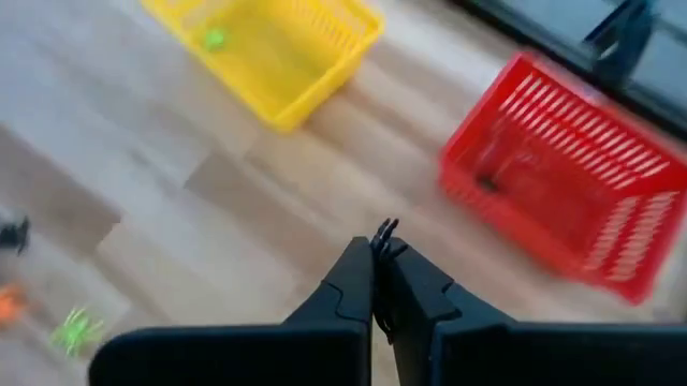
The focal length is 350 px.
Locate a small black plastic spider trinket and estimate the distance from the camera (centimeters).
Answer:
(384,246), 9.9 centimeters

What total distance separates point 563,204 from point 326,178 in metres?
0.193

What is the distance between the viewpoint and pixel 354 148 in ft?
0.933

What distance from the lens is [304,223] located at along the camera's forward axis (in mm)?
266

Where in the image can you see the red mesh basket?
[564, 173]

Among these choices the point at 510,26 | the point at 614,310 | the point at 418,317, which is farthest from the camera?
the point at 510,26

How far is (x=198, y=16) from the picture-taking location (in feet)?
0.949

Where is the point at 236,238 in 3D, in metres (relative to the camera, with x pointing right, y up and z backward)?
(-0.086, -0.034, -0.260)

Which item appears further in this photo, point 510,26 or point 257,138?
point 510,26

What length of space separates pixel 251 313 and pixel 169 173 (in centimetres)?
12.6

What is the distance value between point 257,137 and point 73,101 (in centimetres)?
15.2

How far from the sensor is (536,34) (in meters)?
0.308

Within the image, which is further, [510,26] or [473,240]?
[510,26]

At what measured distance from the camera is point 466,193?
0.250 metres

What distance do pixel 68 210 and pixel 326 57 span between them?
0.235m

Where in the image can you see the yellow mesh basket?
(274,48)

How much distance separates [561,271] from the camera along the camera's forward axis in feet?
0.847

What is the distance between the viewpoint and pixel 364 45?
241 mm

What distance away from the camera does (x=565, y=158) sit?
11.39 inches

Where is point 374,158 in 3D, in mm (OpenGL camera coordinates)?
(19, 29, -283)
